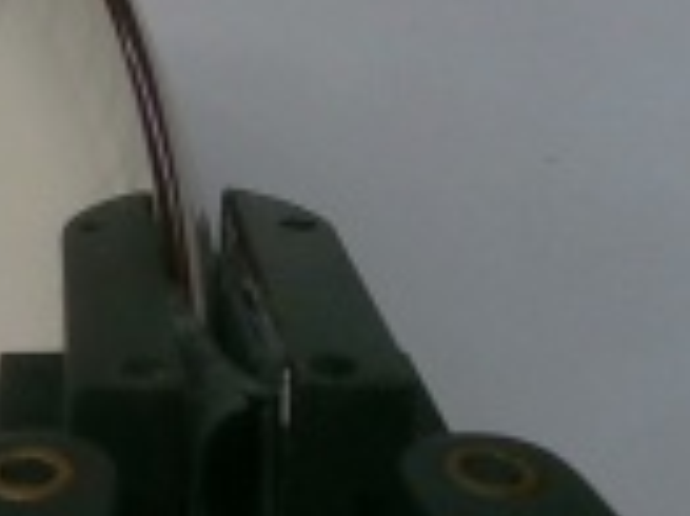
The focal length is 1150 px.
Of pixel (360, 444) and pixel (539, 65), the one in front from the camera's view is pixel (360, 444).
The range from the camera to pixel (566, 55) is 16.9 cm.
Along the camera's viewing axis, pixel (302, 387) is 7.7 cm out.
In the real scene, pixel (566, 55) and pixel (302, 387) are separated by 10.4 cm, point to point.
The real-world distance between pixel (661, 223) and pixel (271, 181) is approximately 5.2 cm.
Pixel (661, 223) lies at roughly 15.9 cm from the camera.
Measured from the camera, pixel (271, 181) is 17.1 cm away.
